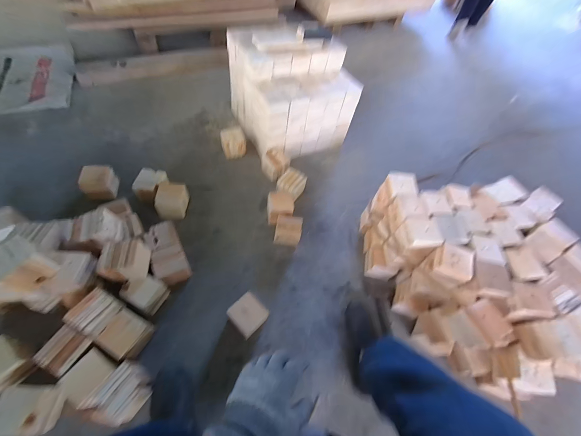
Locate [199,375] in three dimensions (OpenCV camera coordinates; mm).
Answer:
(-266, 461, 737)

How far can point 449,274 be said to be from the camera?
0.742 metres

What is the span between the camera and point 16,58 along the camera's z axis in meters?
1.610

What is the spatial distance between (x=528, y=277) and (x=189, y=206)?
1199 mm

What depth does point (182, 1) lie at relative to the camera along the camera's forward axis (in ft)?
4.984

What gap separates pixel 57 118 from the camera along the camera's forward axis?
4.342 feet

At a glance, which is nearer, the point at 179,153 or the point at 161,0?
the point at 179,153

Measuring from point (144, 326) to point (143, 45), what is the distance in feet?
6.000

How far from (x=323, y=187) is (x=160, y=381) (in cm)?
89.9

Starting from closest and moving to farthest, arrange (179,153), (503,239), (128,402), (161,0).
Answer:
(128,402)
(503,239)
(179,153)
(161,0)

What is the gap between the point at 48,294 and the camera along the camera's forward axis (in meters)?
0.728

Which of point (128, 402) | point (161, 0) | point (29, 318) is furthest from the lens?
point (161, 0)

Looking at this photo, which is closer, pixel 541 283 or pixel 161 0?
pixel 541 283

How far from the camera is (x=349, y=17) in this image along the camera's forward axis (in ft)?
6.223

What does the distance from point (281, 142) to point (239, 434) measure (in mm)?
1052

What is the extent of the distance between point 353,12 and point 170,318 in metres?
2.282

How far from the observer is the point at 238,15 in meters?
1.671

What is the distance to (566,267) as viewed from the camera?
78.7 centimetres

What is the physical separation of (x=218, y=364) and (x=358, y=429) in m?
0.444

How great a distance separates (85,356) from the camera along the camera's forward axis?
0.674 meters

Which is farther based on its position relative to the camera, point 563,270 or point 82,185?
point 82,185

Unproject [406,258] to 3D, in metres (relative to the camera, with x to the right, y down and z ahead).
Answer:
(0.358, 0.126, 0.783)

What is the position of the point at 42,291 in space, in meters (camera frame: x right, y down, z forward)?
(-0.685, 0.203, 0.697)
